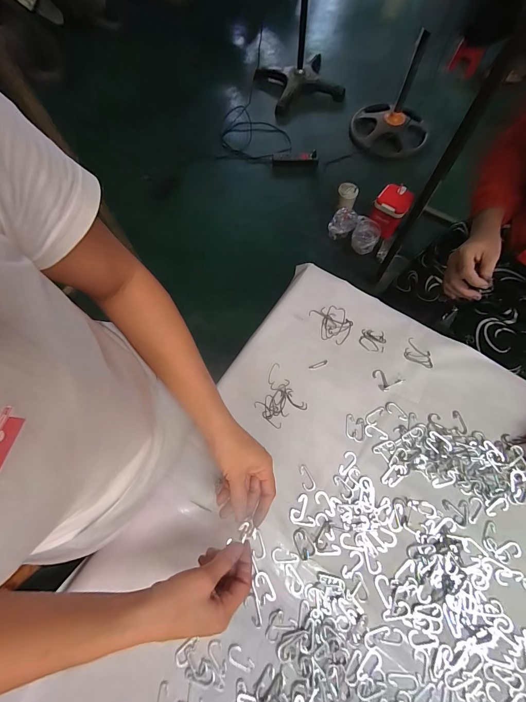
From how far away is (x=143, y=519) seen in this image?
0.414 metres

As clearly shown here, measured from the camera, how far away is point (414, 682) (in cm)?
36.1

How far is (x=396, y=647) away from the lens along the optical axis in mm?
373

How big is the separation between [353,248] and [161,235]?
1163mm

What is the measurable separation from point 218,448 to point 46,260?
0.245 metres

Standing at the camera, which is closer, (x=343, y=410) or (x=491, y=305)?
(x=343, y=410)

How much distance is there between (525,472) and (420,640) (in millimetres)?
270

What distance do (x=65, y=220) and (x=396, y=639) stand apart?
0.574 m

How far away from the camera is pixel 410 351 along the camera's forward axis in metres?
0.509

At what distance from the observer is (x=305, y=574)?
1.315 ft

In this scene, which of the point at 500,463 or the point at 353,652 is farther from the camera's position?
the point at 500,463

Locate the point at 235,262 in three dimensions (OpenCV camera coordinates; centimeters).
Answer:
(-17.2, -56.3, 189.2)

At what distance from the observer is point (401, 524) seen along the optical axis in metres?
0.419

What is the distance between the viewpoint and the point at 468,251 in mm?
474

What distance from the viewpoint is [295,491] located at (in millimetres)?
437

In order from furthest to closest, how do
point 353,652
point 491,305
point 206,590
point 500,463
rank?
point 491,305, point 500,463, point 353,652, point 206,590

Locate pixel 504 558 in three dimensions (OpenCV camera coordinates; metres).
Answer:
(0.326, 0.281, 0.401)

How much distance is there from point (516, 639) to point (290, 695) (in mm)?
291

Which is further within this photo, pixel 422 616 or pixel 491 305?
pixel 491 305

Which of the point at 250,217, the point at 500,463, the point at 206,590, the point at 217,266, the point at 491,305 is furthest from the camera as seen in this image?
the point at 217,266

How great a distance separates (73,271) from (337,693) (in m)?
0.549

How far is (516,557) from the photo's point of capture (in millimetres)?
402

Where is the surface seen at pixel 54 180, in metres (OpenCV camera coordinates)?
(-0.130, -0.106, 0.185)
